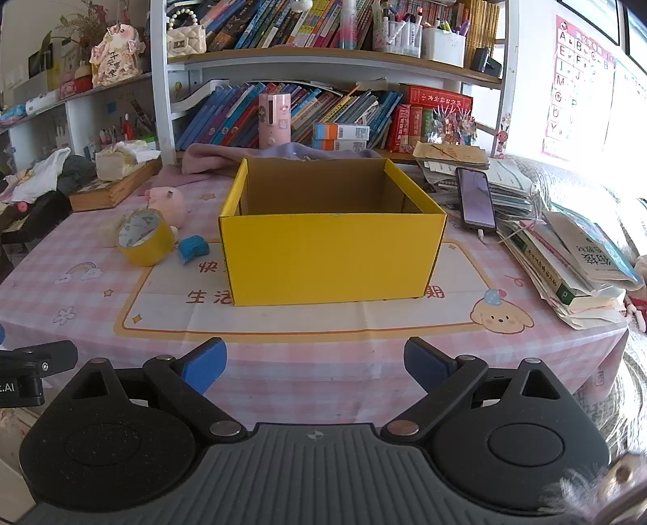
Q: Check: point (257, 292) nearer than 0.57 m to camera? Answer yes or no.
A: yes
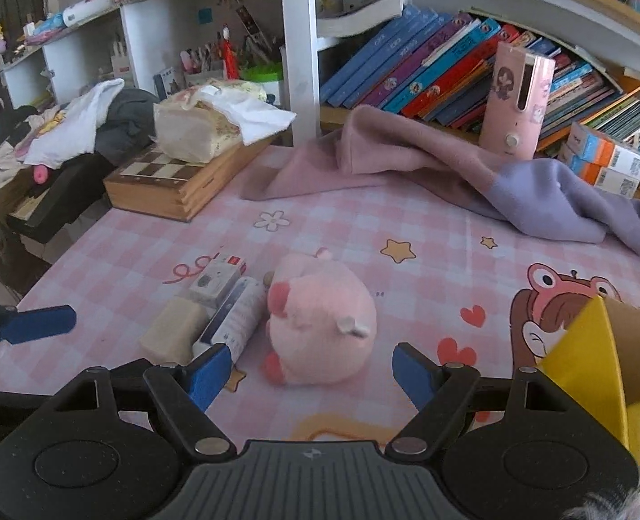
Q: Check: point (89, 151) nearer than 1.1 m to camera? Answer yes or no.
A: yes
